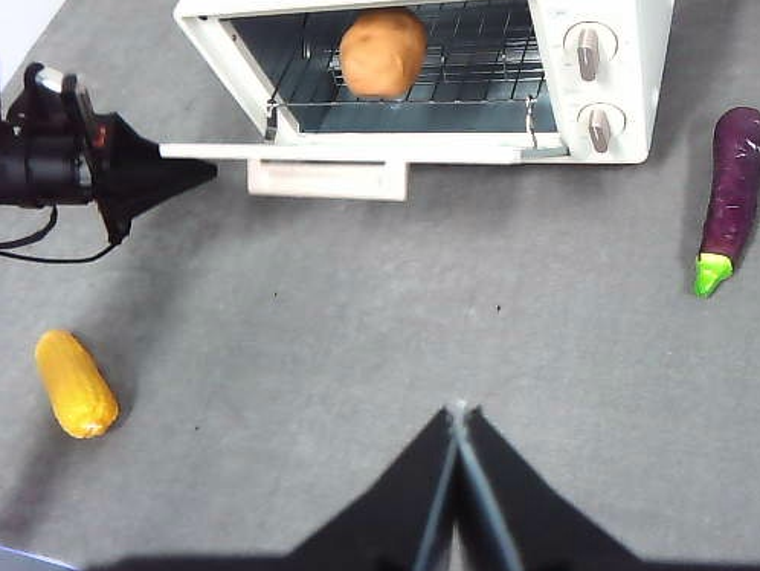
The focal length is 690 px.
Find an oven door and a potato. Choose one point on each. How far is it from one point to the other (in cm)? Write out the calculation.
Oven door: at (363, 151), depth ≈ 60.4 cm
Potato: at (383, 52), depth ≈ 52.7 cm
Difference across the image ≈ 6.6 cm
Depth difference = 60.4 − 52.7 = 7.7 cm
Straight-line distance = √(difference across the image² + depth difference²) = √(6.6² + 7.7²) = 10.1 cm
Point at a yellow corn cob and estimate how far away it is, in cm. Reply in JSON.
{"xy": [75, 382], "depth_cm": 59.9}
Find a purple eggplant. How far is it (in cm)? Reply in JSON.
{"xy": [734, 187], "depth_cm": 52.7}
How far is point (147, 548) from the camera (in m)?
0.543
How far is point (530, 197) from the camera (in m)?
0.620
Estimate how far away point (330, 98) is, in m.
0.656
